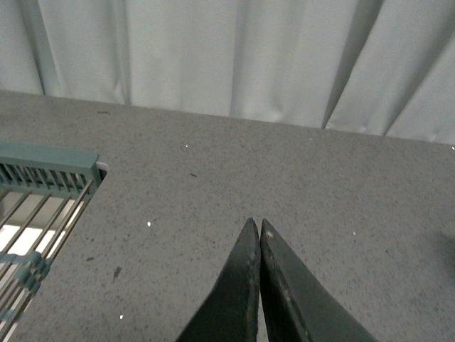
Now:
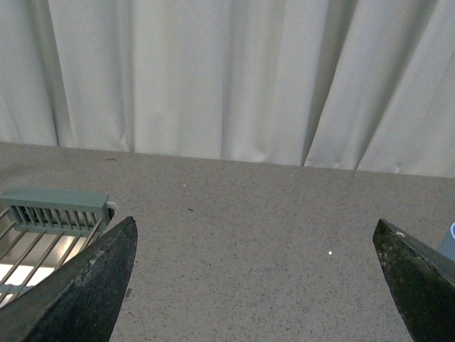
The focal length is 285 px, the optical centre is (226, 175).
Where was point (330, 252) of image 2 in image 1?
[353, 232]
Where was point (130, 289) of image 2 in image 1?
[119, 268]
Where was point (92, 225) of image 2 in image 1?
[81, 187]
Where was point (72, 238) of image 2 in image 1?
[61, 200]
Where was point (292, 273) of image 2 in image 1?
[309, 255]
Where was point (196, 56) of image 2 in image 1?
out of view
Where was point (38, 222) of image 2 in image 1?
[20, 181]
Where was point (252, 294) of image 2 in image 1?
hidden
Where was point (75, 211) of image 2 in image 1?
[62, 172]
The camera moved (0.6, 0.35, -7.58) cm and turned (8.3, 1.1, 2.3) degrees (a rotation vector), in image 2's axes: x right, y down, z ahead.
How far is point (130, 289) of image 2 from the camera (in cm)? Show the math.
Same point in image 1: (119, 268)
Lens distortion: small
Corrected for the turn = (119, 268) rotated by (-8.3, -1.1, -2.3) degrees = (111, 322)
Parallax in y = 322 - 289 = 33 px
Pixels from centre = 322 - 175 = 147 px
Depth = (focal length * move down - pixels from centre * move ahead) / parallax = (285 * 0.35 - 147 * (-7.58)) / 33 = (99.75 - (-1114.26)) / 33 = 1214.01 / 33 = 36.8 cm
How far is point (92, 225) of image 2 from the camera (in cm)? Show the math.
Same point in image 1: (81, 187)
Lens distortion: small
Corrected for the turn = (81, 187) rotated by (-8.3, -1.1, -2.3) degrees = (73, 235)
Parallax in x = 73 - 92 = -19 px
Pixels from centre = 73 - 226 = -153 px
Depth = (focal length * move right - pixels from centre * move ahead) / parallax = (285 * 0.6 - (-153) * (-7.58)) / (-19) = (171 - 1159.74) / (-19) = -988.74 / (-19) = 52.0 cm
